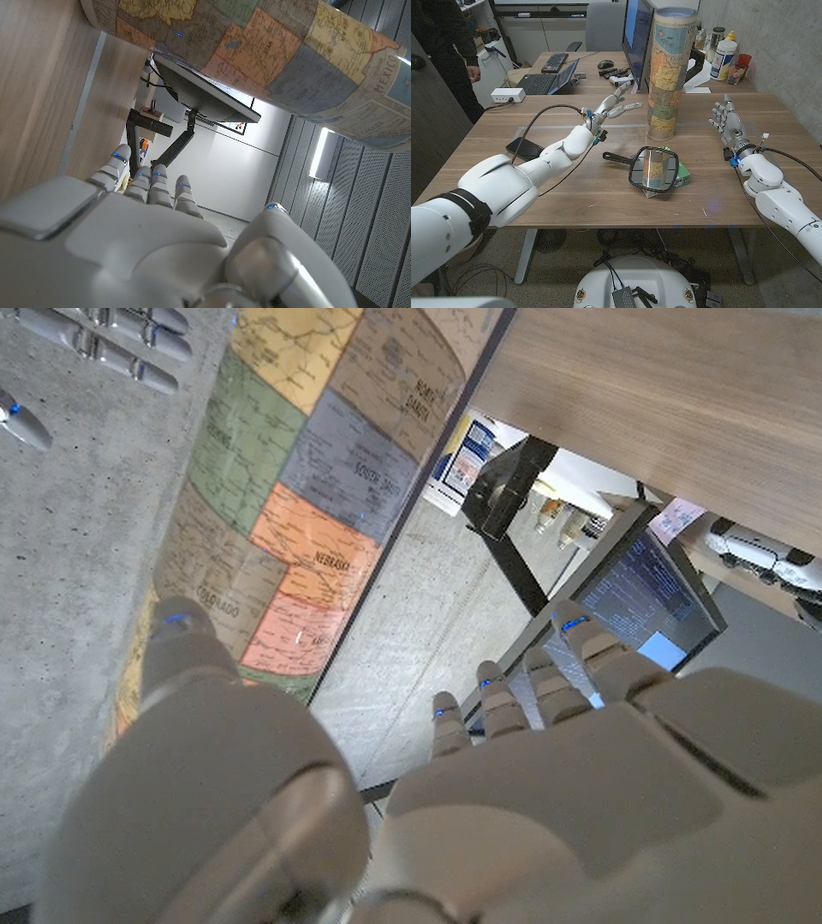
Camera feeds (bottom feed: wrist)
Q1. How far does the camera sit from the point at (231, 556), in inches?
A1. 7.6 in

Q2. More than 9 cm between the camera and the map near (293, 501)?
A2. Yes

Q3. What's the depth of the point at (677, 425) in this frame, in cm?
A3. 26.6 cm

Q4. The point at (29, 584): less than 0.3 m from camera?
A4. No

